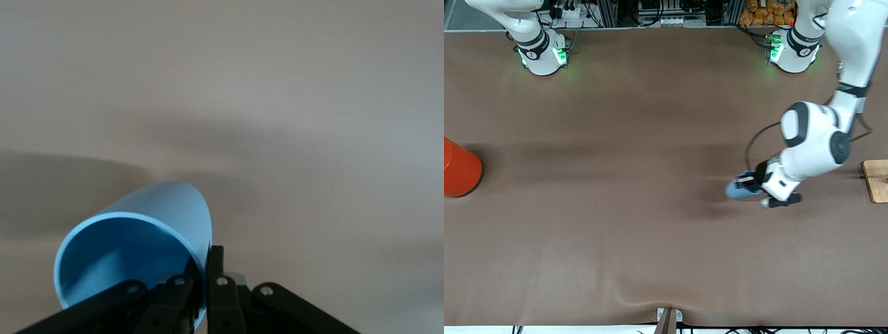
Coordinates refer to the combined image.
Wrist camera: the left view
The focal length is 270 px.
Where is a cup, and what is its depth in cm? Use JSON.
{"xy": [138, 257], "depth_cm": 18.7}
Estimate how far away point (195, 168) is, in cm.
28.4
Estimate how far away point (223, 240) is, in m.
0.323
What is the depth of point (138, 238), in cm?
19.4
